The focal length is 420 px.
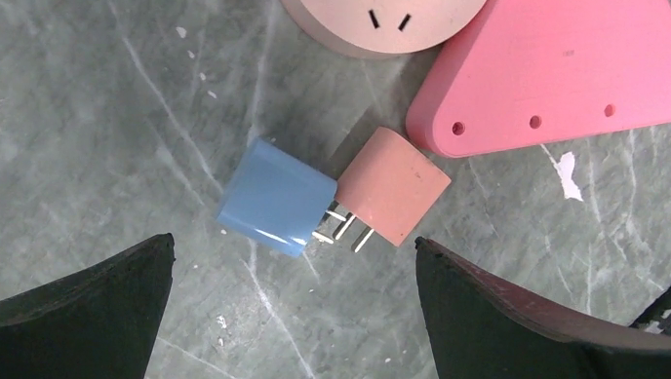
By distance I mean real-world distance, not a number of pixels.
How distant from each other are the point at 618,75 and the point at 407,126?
0.102 m

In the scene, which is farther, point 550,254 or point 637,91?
point 550,254

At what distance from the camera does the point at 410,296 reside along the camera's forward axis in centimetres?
24.6

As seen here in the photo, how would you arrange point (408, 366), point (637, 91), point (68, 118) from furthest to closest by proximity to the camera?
point (408, 366) > point (637, 91) > point (68, 118)

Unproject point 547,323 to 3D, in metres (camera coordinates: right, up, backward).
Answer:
(0.038, -0.024, -0.076)

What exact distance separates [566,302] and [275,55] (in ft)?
0.773

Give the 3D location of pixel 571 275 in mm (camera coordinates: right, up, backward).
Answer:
(148, -54, -272)

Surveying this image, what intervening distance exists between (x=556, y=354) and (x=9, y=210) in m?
0.217

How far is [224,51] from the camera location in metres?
0.191

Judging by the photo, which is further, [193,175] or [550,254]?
[550,254]

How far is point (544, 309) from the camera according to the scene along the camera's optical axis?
87 millimetres

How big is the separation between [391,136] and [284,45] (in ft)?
0.217

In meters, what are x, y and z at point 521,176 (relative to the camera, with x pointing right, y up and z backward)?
(0.105, 0.007, -0.246)

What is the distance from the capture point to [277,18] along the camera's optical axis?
19.4 centimetres

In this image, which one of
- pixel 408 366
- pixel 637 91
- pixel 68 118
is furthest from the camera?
pixel 408 366

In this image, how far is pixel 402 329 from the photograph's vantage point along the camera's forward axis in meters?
0.249

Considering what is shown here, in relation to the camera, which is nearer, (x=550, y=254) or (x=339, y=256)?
(x=339, y=256)

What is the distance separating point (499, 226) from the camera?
25.0 cm

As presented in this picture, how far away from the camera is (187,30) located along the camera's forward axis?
185 millimetres

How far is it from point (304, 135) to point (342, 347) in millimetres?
124

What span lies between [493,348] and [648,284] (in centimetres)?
27.0

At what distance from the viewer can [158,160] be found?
194 mm

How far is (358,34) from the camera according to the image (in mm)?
176
